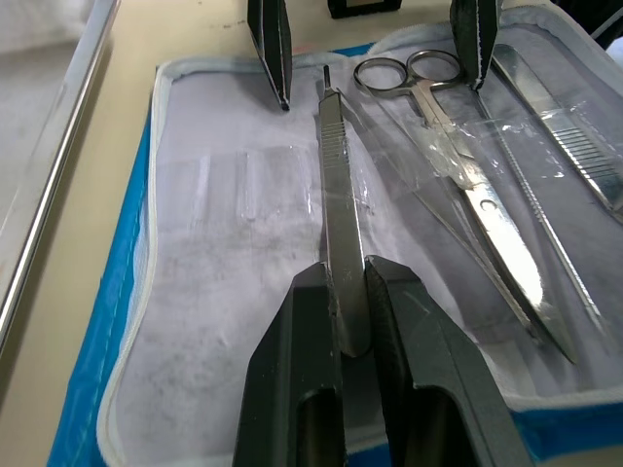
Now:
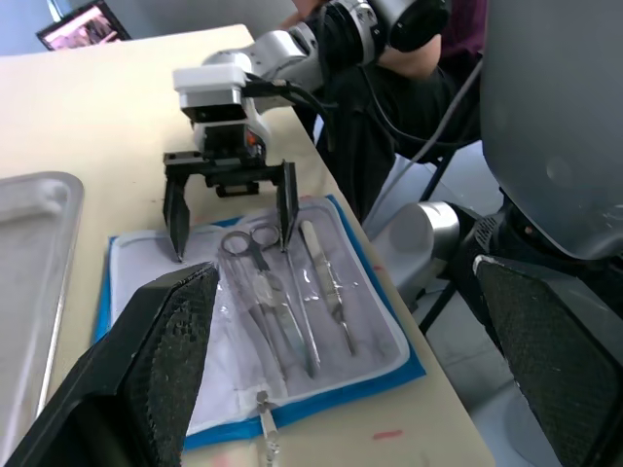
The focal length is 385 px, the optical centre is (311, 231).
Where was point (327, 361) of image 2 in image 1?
[622, 311]
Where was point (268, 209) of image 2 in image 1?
[425, 31]
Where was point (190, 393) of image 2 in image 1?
on the gripper
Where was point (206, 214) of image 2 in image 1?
[314, 41]
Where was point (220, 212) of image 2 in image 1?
[337, 37]
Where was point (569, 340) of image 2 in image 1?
on the gripper
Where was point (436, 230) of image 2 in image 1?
out of view
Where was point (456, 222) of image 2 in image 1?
out of view
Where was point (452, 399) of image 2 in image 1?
out of view
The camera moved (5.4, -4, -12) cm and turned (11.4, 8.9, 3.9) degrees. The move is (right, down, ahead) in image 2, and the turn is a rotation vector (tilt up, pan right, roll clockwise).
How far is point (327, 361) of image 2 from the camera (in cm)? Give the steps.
Match in image 1: (622, 311)
Lens distortion: too large to triangulate
Estimated depth ≈ 21.8 cm
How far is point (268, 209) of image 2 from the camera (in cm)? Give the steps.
Match in image 1: (425, 31)
Lens distortion: small
With the camera's turn undone = (425, 31) rotated by (-11.4, -8.9, -3.9) degrees = (346, 120)
Parallax in y = 120 - 209 = -89 px
Pixels from centre = 120 - 231 = -111 px
Depth = (focal length * move down - pixels from centre * move ahead) / parallax = (385 * (-4) - (-111) * (-12)) / (-89) = (-1540 - 1332) / (-89) = -2872 / (-89) = 32.3 cm
